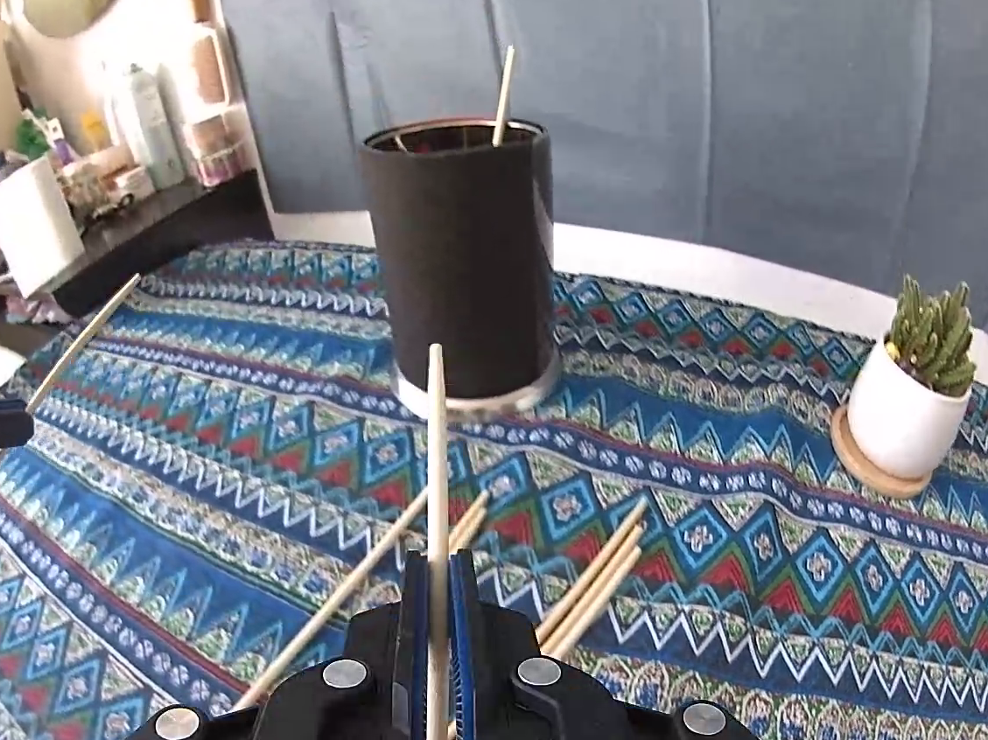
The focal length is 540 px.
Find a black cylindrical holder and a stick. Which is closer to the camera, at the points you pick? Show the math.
Black cylindrical holder: at (459, 205), depth ~ 24.7 cm
Stick: at (503, 103), depth ~ 28.3 cm
Compare the depths: 24.7 < 28.3
Answer: black cylindrical holder
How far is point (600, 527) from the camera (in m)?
0.259
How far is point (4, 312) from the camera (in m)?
0.790
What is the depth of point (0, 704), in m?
0.205
